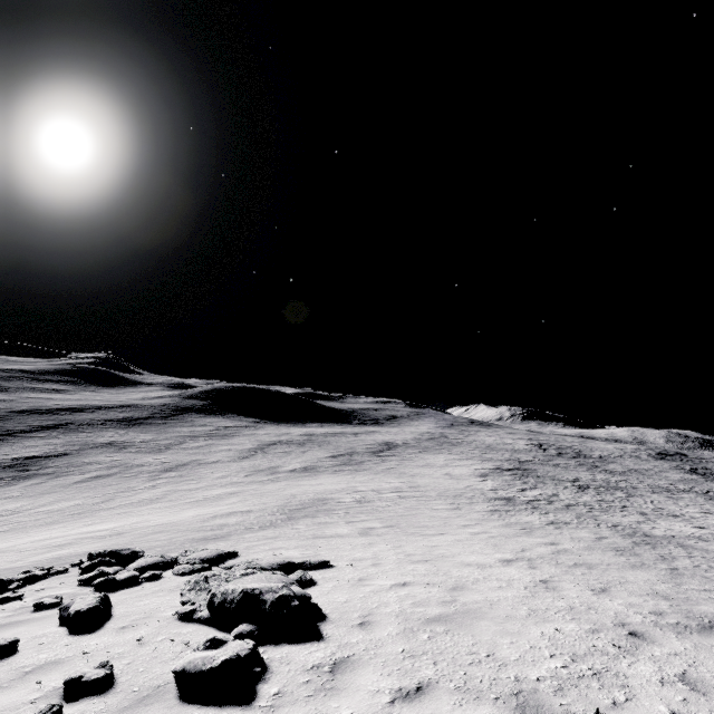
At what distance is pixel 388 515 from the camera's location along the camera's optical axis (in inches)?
722

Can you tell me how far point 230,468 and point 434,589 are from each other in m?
37.8

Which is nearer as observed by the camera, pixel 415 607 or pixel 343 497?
pixel 415 607

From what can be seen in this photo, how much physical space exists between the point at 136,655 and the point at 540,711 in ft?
17.6

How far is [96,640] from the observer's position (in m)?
5.76

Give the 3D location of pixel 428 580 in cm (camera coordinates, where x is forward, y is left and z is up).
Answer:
(820, -165, -513)

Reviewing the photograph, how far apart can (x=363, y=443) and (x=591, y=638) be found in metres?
55.6

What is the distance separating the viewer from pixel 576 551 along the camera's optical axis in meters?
11.3

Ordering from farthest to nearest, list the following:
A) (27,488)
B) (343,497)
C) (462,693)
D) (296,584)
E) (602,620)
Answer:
(27,488) → (343,497) → (296,584) → (602,620) → (462,693)

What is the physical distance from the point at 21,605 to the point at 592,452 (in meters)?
75.0

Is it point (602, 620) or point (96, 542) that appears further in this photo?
point (96, 542)

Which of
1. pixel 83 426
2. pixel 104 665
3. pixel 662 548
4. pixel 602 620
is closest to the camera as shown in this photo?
pixel 104 665

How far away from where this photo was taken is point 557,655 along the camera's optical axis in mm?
4797

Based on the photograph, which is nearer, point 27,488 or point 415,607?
point 415,607

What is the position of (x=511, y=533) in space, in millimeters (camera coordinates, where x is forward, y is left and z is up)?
(14000, -6059, -6934)

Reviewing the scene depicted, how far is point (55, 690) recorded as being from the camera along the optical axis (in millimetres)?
4387

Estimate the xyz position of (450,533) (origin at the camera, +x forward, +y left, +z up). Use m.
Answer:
(14.03, -3.66, -6.95)

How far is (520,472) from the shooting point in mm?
40719

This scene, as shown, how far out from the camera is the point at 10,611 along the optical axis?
7711 mm

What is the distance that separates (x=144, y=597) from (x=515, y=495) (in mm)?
25353

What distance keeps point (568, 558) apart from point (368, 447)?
151ft

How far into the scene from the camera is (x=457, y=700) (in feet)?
12.6

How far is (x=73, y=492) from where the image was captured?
110 ft
